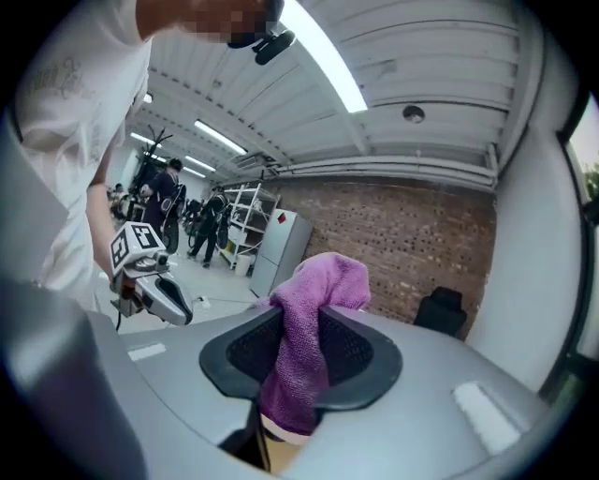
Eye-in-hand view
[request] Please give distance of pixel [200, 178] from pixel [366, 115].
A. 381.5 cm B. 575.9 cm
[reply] B
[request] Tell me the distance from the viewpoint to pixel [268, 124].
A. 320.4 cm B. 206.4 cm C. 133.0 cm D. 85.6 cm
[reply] B
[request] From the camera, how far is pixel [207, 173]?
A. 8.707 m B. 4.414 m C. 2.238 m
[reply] B
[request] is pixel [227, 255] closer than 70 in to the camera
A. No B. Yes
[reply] A
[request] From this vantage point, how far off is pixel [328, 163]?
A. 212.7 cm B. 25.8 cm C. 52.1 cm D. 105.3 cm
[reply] A
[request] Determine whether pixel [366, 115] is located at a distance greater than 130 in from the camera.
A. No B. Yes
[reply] A
